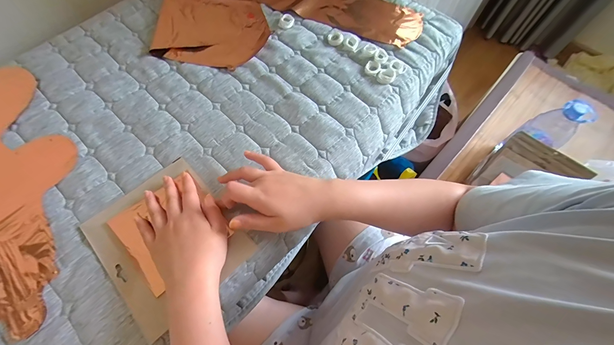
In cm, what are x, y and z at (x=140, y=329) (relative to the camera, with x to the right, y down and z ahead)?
(-20.3, 19.2, 33.4)

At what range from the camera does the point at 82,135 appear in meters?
0.45

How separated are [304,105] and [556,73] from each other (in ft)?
3.69

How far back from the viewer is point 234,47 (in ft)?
1.77

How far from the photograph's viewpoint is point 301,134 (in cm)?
46.1

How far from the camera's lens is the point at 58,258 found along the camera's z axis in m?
0.37

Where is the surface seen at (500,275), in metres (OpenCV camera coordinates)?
(0.156, 0.083, 0.221)

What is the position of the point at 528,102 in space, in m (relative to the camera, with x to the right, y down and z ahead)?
(0.819, -0.257, 1.013)

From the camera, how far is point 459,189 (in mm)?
409

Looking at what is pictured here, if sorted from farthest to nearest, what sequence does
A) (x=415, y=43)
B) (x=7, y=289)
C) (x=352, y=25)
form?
(x=352, y=25)
(x=415, y=43)
(x=7, y=289)

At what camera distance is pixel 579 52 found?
180.7 cm

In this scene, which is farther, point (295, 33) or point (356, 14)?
point (356, 14)

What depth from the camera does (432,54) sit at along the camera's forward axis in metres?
0.54

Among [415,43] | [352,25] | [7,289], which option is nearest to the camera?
[7,289]

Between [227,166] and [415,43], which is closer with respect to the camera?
[227,166]

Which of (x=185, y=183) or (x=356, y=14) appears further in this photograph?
(x=356, y=14)

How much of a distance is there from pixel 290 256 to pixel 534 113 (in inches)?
41.44

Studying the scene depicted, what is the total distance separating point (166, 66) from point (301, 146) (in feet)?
1.01

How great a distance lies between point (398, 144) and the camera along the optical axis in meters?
0.73

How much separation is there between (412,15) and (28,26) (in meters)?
0.87

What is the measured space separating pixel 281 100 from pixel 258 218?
0.23 meters

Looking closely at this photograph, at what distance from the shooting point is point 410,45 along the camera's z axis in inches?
21.52

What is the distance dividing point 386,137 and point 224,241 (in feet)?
1.11
